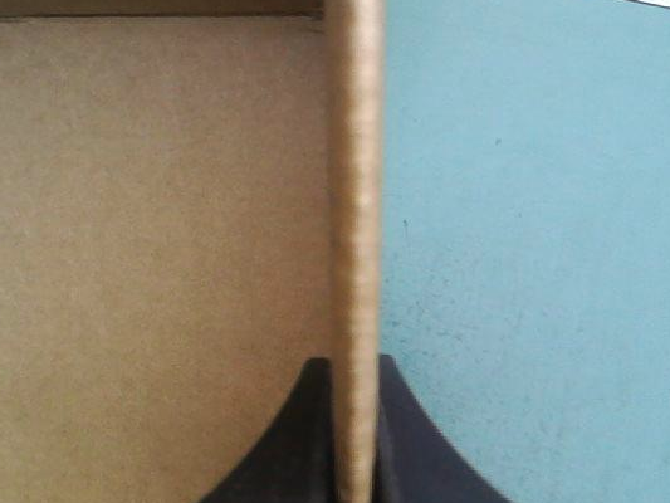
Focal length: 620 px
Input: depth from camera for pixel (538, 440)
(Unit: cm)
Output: About 36.9 centimetres from the camera.
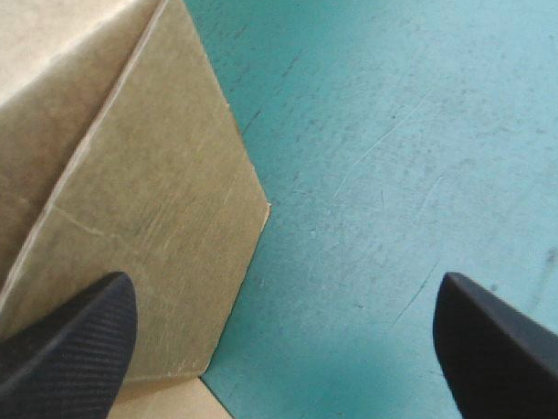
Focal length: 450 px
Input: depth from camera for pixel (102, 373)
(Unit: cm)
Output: About 10.5 centimetres from the camera.
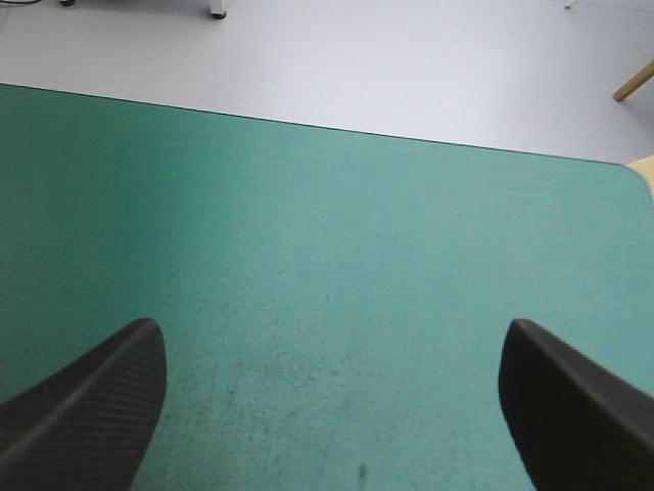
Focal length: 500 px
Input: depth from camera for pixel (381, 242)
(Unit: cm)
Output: About 50.6 centimetres from the camera.
